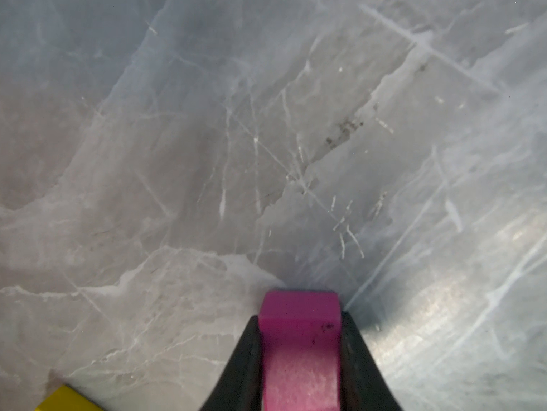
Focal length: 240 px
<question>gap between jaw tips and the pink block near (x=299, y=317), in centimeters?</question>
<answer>1.6</answer>
